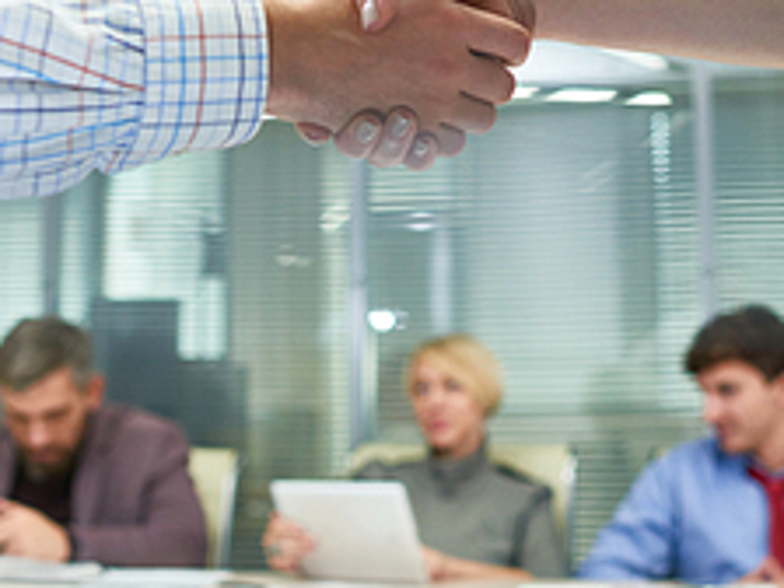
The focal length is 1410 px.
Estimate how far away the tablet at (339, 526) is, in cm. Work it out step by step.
Edge pixels: (270, 483), (427, 580)
Real span: about 30.3 cm
Span in the image = sqrt((427 - 270)^2 + (580 - 483)^2) = 185 px
Depth = focal length * real span / span in the image = 1410 * 30.3 / 185 = 230.9 cm
